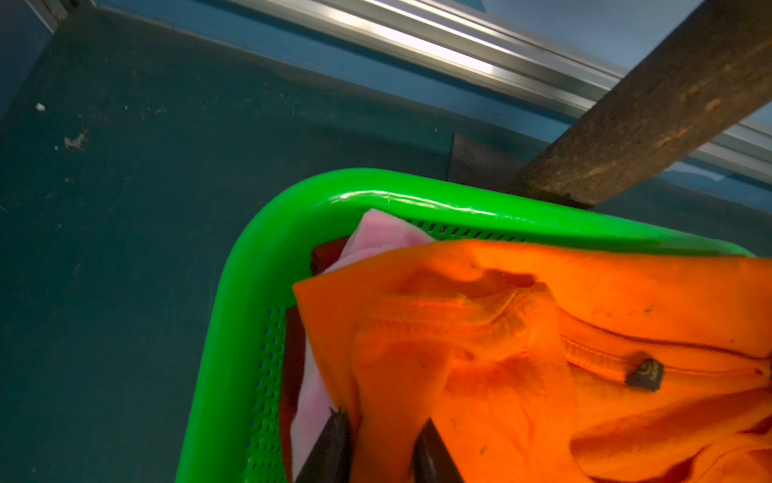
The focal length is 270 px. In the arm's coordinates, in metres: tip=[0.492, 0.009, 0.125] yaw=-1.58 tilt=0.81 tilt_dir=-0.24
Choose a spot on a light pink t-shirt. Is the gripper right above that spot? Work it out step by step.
Light pink t-shirt: at (384, 233)
Spot straight below the gripper: (383, 403)
Offset right in the picture ≈ 0.004 m
Offset up in the picture ≈ 0.066 m
Picture right, in the arm's axes = (cos(yaw), sin(yaw)) = (cos(-1.58), sin(-1.58)) = (-0.009, -1.000)
Picture up, in the arm's axes = (-sin(yaw), cos(yaw)) = (1.000, -0.009)
Move = offset right · picture right + offset up · picture up = 0.004 · (-0.009, -1.000) + 0.066 · (1.000, -0.009) = (0.066, -0.005) m
Goal = tip + move = (0.492, 0.009) + (0.066, -0.005) = (0.558, 0.004) m
Length of the move = √(0.066² + (-0.005)²) = 0.066 m
Lined up (within 0.02 m)? 0.066 ≥ 0.02, so no
